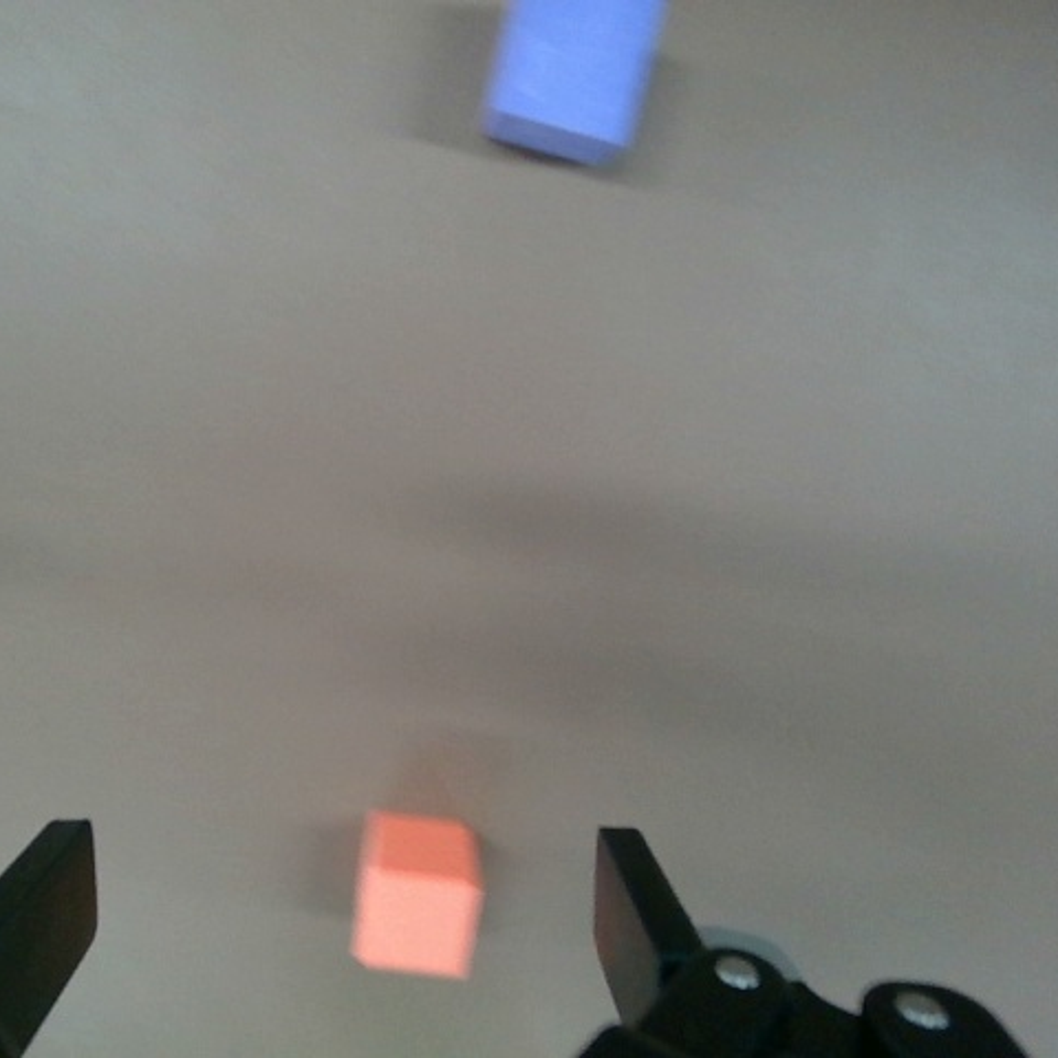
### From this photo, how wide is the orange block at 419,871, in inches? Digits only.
2.8

